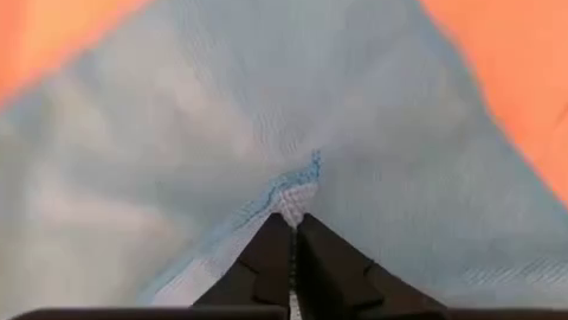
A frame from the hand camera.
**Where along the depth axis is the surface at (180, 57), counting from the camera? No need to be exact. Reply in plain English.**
Estimated at 17 centimetres.

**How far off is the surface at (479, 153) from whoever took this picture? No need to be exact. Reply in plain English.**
16 centimetres or so.

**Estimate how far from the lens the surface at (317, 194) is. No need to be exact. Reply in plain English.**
Estimated at 16 centimetres.

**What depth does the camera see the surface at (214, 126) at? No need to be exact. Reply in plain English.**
Roughly 17 centimetres.

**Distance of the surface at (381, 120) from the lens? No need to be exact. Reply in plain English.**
The surface at (381, 120) sits about 16 centimetres away.

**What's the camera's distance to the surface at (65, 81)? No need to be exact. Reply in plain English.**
That's 17 centimetres.

